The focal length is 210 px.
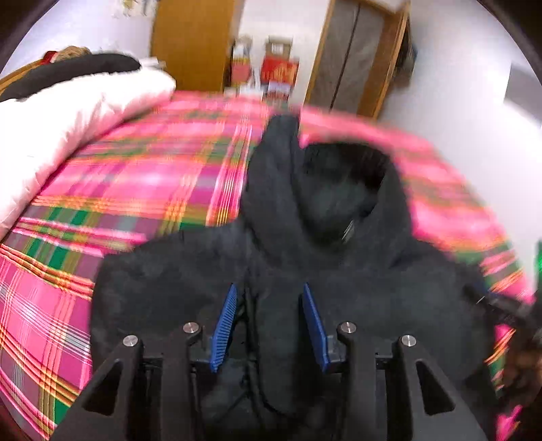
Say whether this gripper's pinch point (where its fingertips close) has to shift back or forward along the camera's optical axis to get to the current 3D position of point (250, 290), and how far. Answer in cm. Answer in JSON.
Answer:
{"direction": "forward", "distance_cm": 3.3}

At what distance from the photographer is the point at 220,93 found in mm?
1701

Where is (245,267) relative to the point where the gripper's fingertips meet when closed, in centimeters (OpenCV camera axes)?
(-2.0, -0.4, 5.3)

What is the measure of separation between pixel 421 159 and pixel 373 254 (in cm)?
71.5

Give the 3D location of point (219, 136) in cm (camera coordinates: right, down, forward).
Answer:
(-11.9, -23.7, 46.3)

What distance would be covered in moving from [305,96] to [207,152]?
237.0 cm

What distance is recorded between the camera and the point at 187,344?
0.067 m

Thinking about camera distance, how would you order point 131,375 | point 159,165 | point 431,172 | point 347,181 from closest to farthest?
point 131,375
point 347,181
point 159,165
point 431,172

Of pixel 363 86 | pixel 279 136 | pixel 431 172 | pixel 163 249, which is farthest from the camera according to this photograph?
pixel 363 86

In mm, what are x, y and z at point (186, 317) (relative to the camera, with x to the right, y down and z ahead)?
(-54, 57, 125)

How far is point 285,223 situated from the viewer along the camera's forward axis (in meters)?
0.212

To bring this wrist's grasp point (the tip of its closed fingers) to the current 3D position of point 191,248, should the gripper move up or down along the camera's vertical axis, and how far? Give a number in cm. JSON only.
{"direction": "up", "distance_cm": 2.1}

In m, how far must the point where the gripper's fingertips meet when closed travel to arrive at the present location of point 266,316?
0.029

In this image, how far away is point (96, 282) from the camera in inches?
4.85

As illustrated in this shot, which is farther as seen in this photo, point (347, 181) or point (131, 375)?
point (347, 181)

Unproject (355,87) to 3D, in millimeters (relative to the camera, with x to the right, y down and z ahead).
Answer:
(1213, -2010, 2170)

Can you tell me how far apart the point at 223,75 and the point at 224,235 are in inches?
81.32

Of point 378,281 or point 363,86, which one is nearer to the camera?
point 378,281

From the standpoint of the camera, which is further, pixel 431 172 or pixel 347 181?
pixel 431 172

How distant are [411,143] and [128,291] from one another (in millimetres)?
1104

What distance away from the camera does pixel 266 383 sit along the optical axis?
0.355 feet

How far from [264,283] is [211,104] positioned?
30.35 inches

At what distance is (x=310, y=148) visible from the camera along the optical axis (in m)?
0.351

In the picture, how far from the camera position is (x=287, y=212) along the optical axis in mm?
218

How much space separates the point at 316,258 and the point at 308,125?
590 millimetres

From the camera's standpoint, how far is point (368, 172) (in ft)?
0.983

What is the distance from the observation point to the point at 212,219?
0.266 m
